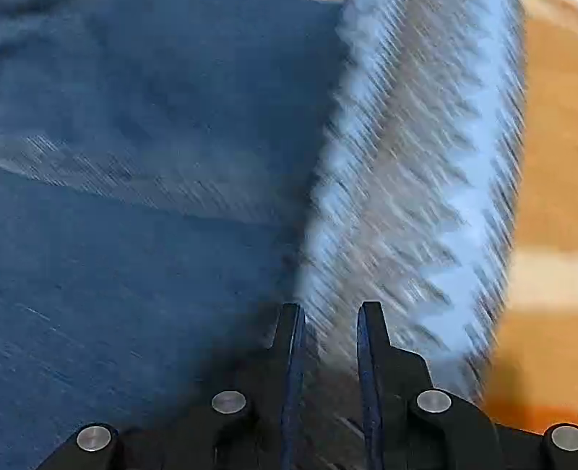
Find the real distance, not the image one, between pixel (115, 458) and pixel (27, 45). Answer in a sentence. The distance from pixel (115, 458) to pixel (27, 45) is 21.9 cm.
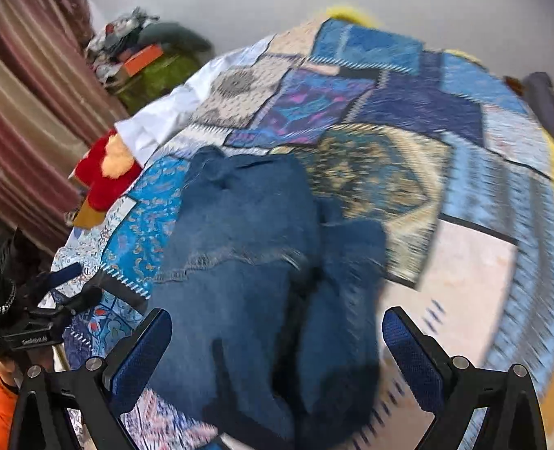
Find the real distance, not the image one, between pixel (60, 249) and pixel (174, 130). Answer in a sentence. The distance from pixel (60, 249) to pixel (174, 130) is 39.5 cm.
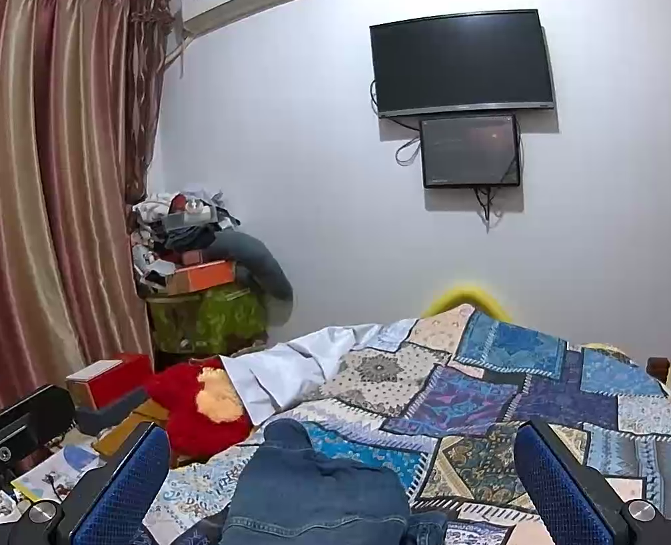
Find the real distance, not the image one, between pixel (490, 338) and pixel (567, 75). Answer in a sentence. The distance from pixel (490, 338) to pixel (567, 75) is 120.7 cm.
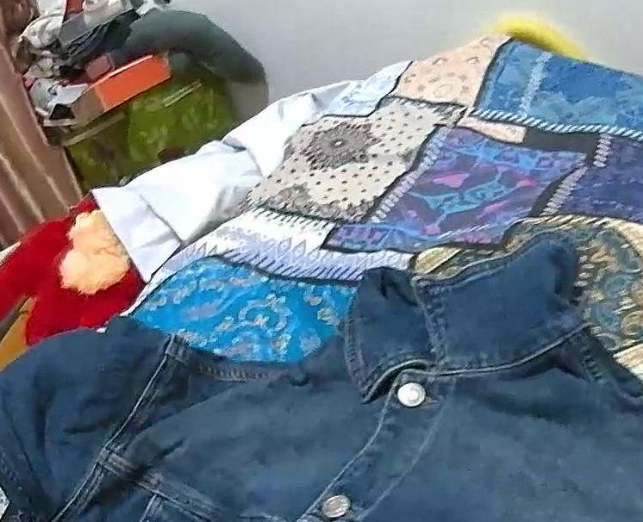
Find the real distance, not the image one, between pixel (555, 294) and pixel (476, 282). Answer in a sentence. The distance from pixel (555, 294) to pixel (476, 282) is 6.7 cm.
